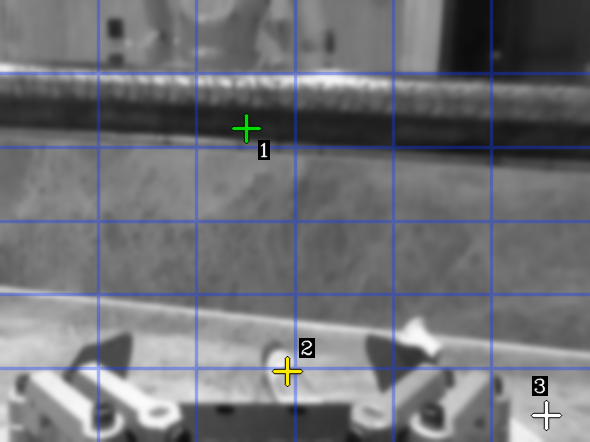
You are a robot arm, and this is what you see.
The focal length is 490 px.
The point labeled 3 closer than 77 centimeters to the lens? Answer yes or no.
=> Yes
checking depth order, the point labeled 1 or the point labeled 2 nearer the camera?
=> point labeled 2
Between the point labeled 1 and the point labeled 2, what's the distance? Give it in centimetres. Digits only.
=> 17.6
